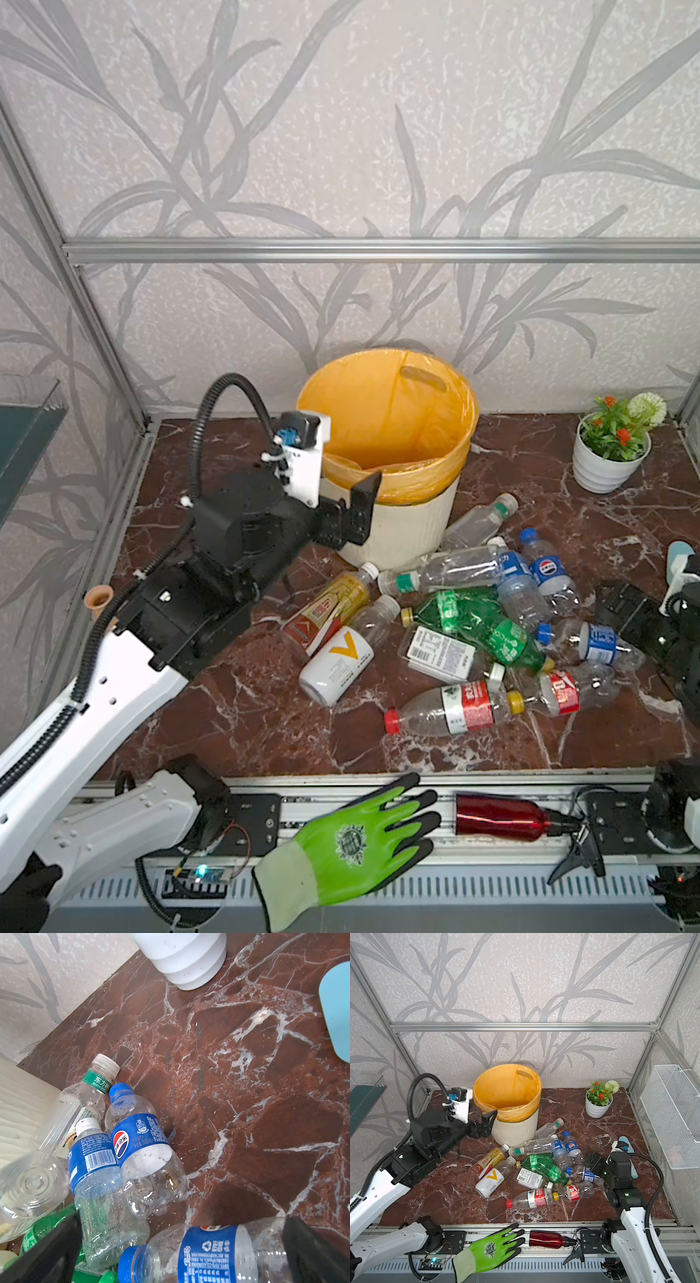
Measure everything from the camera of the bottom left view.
- The blue-labelled bottle near (210, 1255), left or right of the fingertips, and how much? Report lengths in cm.
- About 2.2 centimeters to the right.
- From the tips of the fingers, how far forward along the approach axis is the blue-labelled bottle near (210, 1255)? Report lengths in cm.
- About 1.9 centimeters along the axis.
- Teleop question: on the wrist feed, do I drive up or down to aim at the blue-labelled bottle near (210, 1255)?
- Nudge it down.
